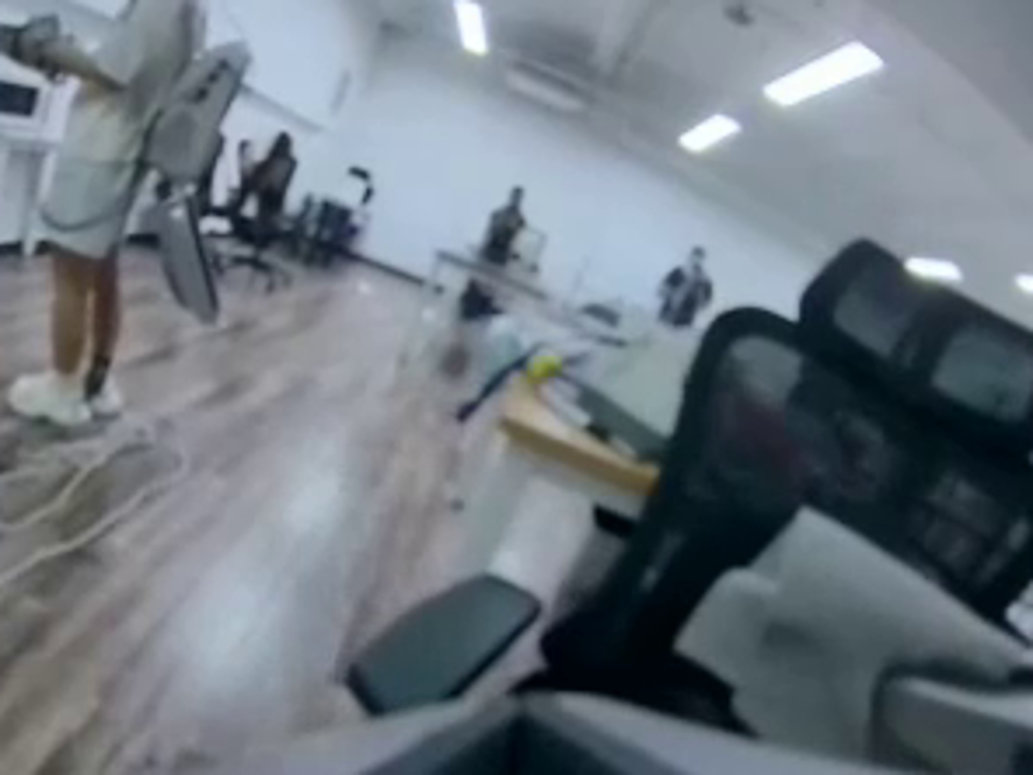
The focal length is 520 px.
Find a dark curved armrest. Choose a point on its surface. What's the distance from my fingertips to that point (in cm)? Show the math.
Where the fingertips would meet: pixel (543, 683), depth ~ 11.0 cm
Dark curved armrest: pixel (430, 654), depth ~ 40.9 cm
Ahead = object depth - fingertip depth = 40.9 - 11.0 = 29.9 cm
Right of the fingertips ~ -7.1 cm
Down from the fingertips ~ 12.0 cm
Total distance = sqrt(ahead**2 + right**2 + down**2) = sqrt(29.9**2 + (-7.1)**2 + 12.0**2) = 33.0 cm
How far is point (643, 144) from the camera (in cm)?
536.1
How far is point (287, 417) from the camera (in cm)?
203.4
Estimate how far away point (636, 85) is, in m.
5.123
